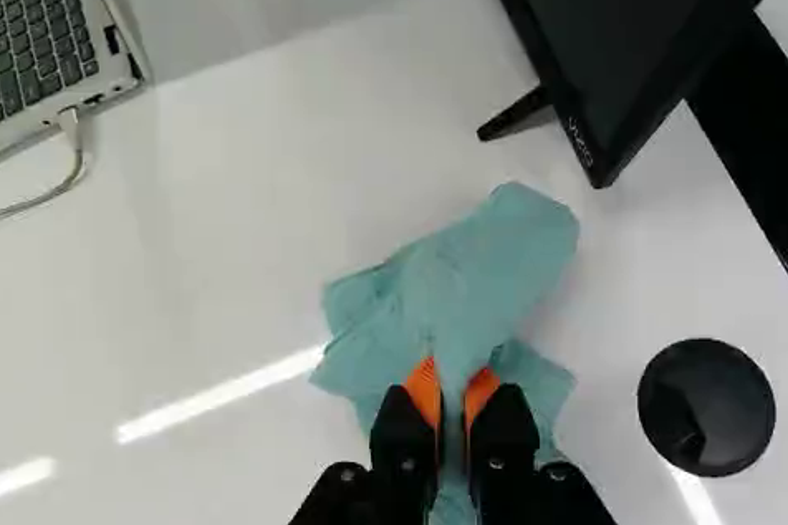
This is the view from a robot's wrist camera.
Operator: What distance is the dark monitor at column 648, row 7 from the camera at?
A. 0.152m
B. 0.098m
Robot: A
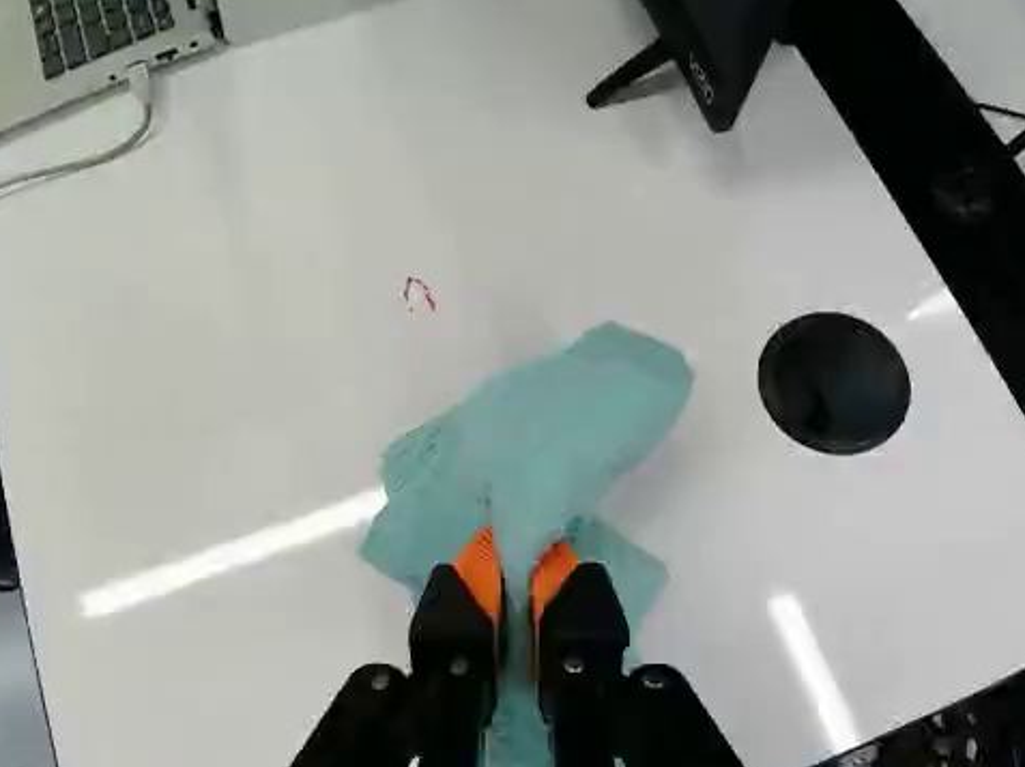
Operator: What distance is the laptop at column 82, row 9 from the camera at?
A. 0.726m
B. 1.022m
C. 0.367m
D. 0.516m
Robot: C
